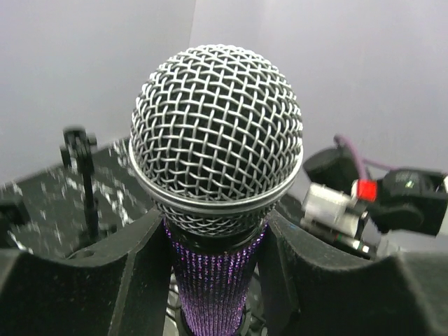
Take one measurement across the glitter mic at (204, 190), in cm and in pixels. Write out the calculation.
Physical span ≈ 3.9 cm
Opposite edges: (146, 190), (286, 190)
Span in pixels = 286 − 146 = 140 px
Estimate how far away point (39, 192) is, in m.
0.612
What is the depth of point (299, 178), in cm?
77.6
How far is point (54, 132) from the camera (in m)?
0.650
